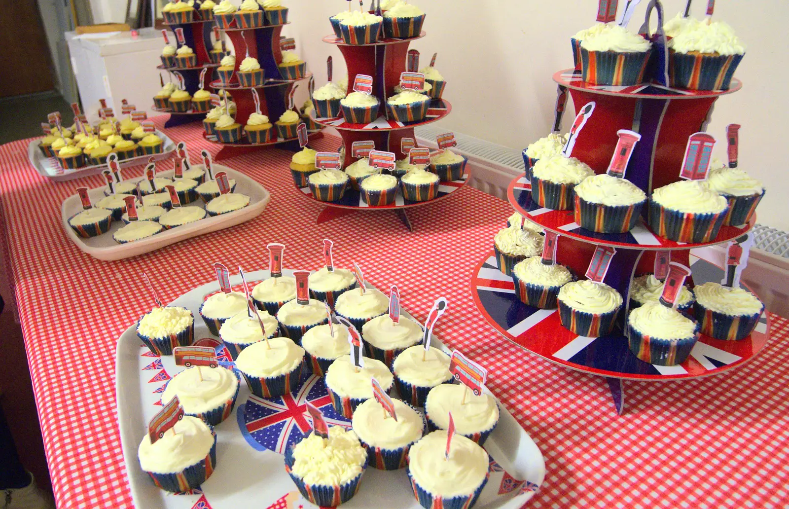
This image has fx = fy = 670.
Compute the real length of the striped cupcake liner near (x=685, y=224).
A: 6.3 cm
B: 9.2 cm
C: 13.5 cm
A
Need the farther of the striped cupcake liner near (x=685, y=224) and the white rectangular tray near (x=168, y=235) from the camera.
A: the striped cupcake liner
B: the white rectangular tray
B
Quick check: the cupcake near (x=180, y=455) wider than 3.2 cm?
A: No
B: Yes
B
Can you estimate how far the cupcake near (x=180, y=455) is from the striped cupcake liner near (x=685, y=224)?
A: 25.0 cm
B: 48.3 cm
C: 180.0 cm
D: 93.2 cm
B
